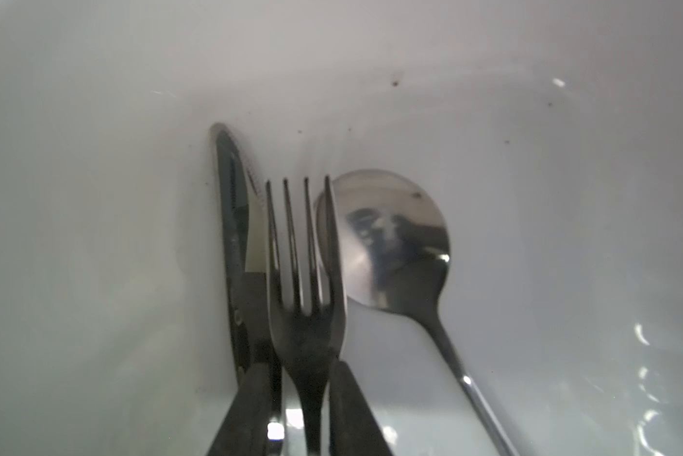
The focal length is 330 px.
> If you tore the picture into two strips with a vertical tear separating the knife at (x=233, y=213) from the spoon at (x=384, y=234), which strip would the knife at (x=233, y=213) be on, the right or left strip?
Left.
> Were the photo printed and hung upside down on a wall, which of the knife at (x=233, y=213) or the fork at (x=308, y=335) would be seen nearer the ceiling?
The fork.
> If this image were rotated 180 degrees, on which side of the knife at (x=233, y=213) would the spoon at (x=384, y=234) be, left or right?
Left.
